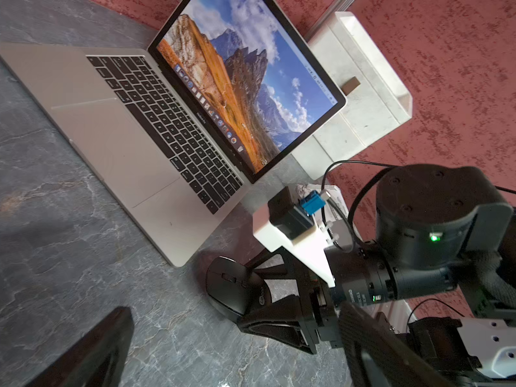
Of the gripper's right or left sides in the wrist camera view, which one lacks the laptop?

right

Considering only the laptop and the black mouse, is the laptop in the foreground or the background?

the background

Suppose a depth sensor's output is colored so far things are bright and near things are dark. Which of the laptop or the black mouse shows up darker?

the black mouse

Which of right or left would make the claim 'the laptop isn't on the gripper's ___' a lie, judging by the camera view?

left

